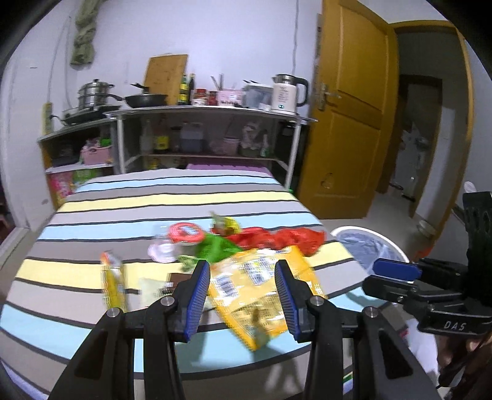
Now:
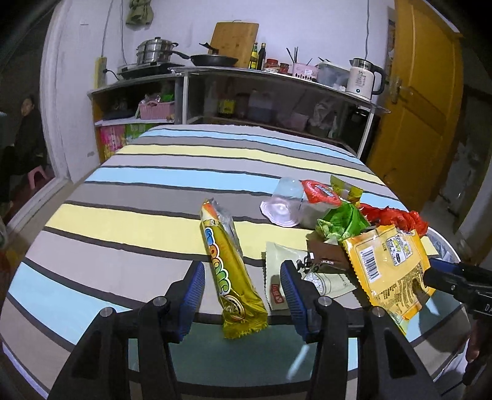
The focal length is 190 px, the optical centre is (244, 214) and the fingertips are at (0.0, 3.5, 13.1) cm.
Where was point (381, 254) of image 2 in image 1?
[238, 277]
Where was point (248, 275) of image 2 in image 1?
[126, 301]
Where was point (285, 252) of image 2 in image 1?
[151, 283]
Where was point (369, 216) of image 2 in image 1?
[247, 240]
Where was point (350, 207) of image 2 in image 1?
[212, 240]
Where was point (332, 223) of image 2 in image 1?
[196, 256]
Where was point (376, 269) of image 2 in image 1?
[233, 290]
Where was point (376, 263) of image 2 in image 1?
[232, 285]
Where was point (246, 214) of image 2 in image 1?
[138, 257]
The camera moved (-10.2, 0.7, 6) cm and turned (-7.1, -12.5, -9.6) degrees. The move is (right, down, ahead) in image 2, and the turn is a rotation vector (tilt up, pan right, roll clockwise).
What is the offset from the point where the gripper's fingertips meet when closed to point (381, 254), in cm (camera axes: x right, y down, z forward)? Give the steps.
Same point in image 1: (238, 277)
Lens distortion: too large to triangulate
Depth by eye ≈ 14.1 cm
Right of the camera ≈ 12.9 cm
Down from the camera ≈ 3.7 cm
From the fingertips = (right, down, depth) - fingertips = (12.9, 3.7, 14.1) - (0.0, 3.5, 13.1) = (12.9, 0.2, 1.0) cm
Between the fingers? no
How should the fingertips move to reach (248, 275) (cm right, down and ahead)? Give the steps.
Same point in image 1: (126, 301)
Lens distortion: too large to triangulate
Depth by eye ≈ 14.6 cm
Right of the camera ≈ 0.4 cm
Down from the camera ≈ 4.9 cm
From the fingertips = (right, down, depth) - fingertips = (0.4, 4.9, 14.6) - (0.0, 3.5, 13.1) = (0.4, 1.4, 1.5) cm
Between the fingers? maybe
